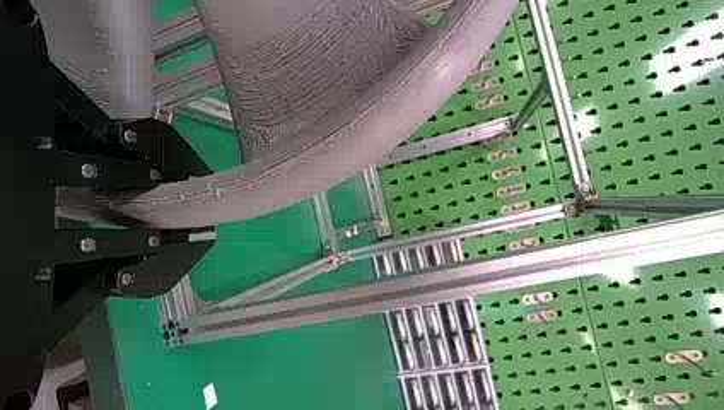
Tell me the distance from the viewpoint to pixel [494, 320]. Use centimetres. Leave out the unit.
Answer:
102.4
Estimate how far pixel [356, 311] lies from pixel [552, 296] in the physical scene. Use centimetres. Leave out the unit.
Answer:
90.9
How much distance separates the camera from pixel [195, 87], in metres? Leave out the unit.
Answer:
0.292
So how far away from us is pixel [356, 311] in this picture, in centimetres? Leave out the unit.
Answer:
25.2
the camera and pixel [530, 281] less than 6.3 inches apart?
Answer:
No
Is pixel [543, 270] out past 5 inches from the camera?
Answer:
Yes
